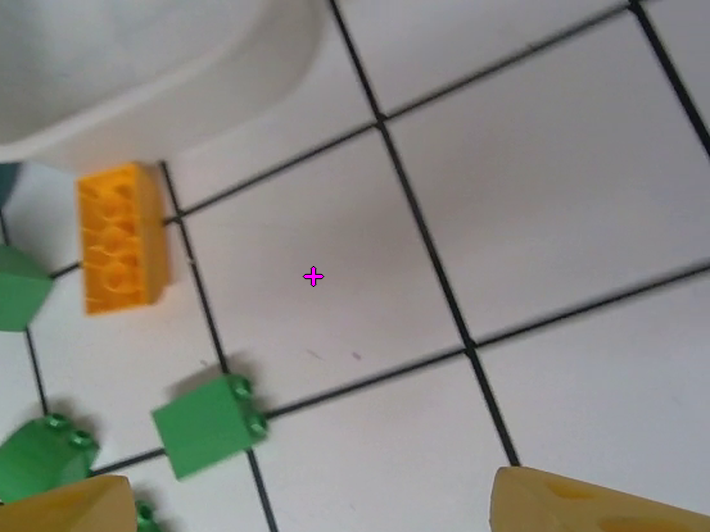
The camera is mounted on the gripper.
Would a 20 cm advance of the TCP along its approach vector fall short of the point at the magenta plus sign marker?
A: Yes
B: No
B
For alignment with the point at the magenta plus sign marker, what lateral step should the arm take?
0.3 cm right
